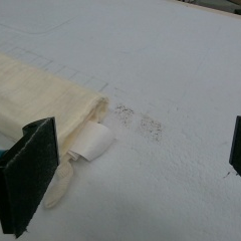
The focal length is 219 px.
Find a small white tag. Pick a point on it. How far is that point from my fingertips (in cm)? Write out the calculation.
Where the fingertips would meet: at (138, 132), depth: about 11.2 cm
Small white tag: at (91, 142), depth: about 16.6 cm
Ahead = object depth - fingertip depth = 16.6 - 11.2 = 5.4 cm
Right of the fingertips: about -3.1 cm
Down from the fingertips: about 1.0 cm
Distance = sqrt(ahead^2 + right^2 + down^2) = sqrt(5.4^2 + (-3.1)^2 + 1.0^2) = 6.3 cm
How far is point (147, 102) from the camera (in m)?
0.215
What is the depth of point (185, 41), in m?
0.301
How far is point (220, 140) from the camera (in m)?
0.187
